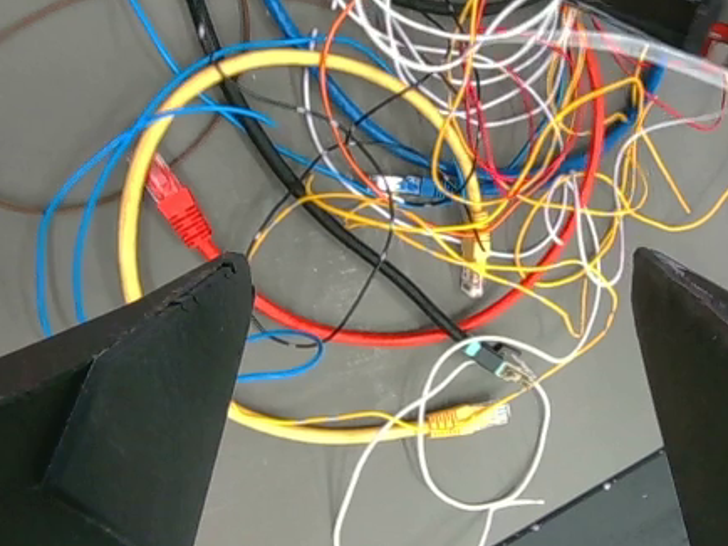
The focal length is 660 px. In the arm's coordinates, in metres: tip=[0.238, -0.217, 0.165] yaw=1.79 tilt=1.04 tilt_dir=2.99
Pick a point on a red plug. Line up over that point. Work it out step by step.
Red plug: pixel (178, 205)
Where the gripper would land: (259, 245)
Gap right in the image ≈ -0.033 m
Gap up in the image ≈ 0.017 m
Image right, in the arm's axes = (cos(yaw), sin(yaw)) = (cos(1.79), sin(1.79)) = (-0.217, 0.976)
Image up, in the arm's axes = (-sin(yaw), cos(yaw)) = (-0.976, -0.217)
Move = gap right · image right + gap up · image up = -0.033 · (-0.217, 0.976) + 0.017 · (-0.976, -0.217) = (-0.009, -0.036) m
Goal = tip + move = (0.238, -0.217) + (-0.009, -0.036) = (0.229, -0.253) m
Distance to move = √((-0.009)² + (-0.036)²) = 0.037 m
Already lined up (within 0.02 m)? 0.037 ≥ 0.02, so no
